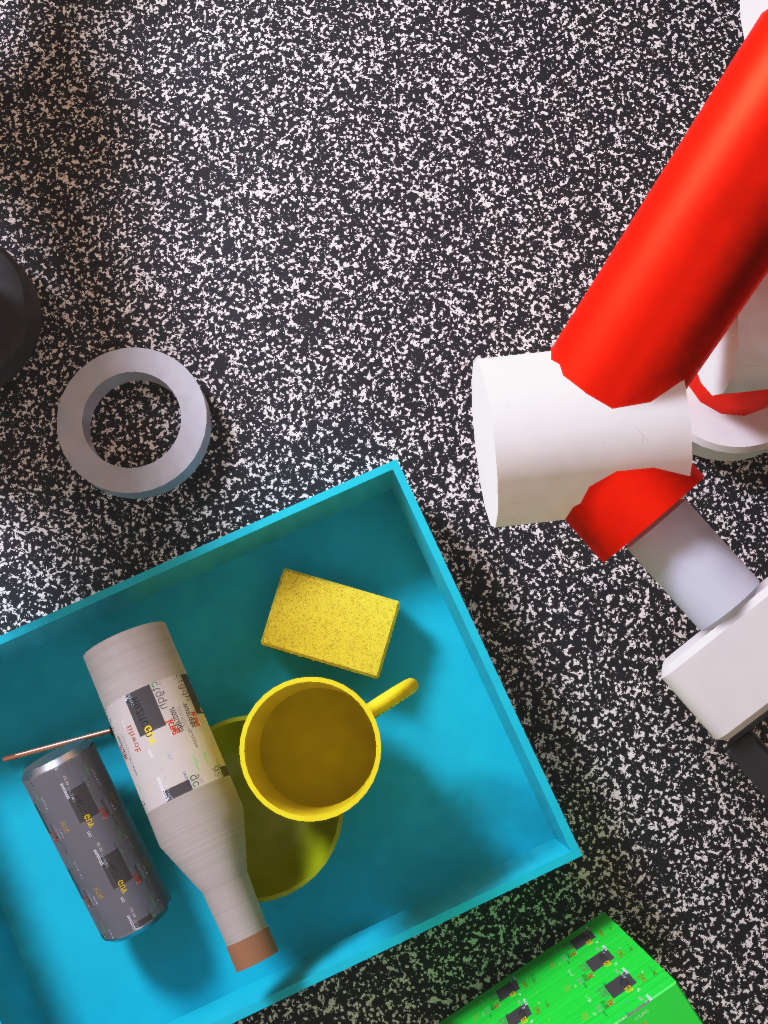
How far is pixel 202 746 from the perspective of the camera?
0.736m

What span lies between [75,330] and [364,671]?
359 mm

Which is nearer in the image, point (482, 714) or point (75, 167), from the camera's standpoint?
point (482, 714)

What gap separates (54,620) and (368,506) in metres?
0.247

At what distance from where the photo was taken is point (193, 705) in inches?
29.49

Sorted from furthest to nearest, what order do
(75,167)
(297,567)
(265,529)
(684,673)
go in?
(75,167)
(297,567)
(265,529)
(684,673)

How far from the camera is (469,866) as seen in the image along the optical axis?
813mm

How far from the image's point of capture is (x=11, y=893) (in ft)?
2.658

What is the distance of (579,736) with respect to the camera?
2.728 feet

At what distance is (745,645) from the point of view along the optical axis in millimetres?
636

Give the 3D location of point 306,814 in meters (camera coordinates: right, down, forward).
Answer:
(-0.049, 0.190, 0.697)

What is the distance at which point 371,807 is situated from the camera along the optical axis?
82.0 cm

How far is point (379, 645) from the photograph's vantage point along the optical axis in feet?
2.646

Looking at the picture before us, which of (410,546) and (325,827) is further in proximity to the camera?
(410,546)

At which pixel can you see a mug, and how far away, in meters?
[314,746], 0.779 meters

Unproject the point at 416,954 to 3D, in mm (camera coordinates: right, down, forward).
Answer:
(24, 322, 805)

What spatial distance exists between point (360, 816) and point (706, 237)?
476 millimetres

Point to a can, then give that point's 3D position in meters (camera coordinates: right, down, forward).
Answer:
(97, 840), at (-0.195, 0.223, 0.753)

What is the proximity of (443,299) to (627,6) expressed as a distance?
0.303m
